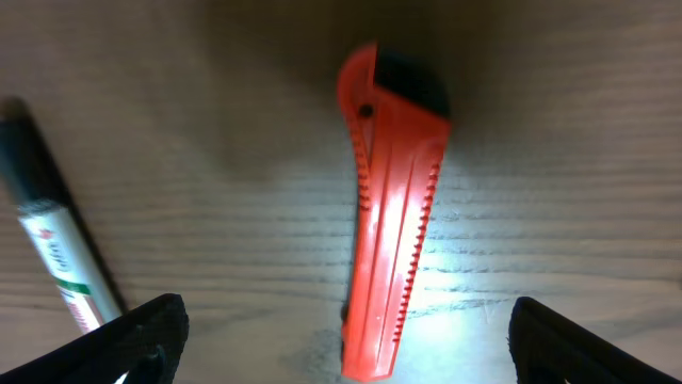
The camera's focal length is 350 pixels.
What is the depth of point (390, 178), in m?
0.117
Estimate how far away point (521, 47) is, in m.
0.115
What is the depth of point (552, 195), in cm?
13.3
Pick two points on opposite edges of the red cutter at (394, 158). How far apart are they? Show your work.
Real span ≈ 12.0 cm
Endpoints: (393, 53), (397, 347)
Span in pixels = √((397 - 393)² + (347 - 53)²) = 294 px
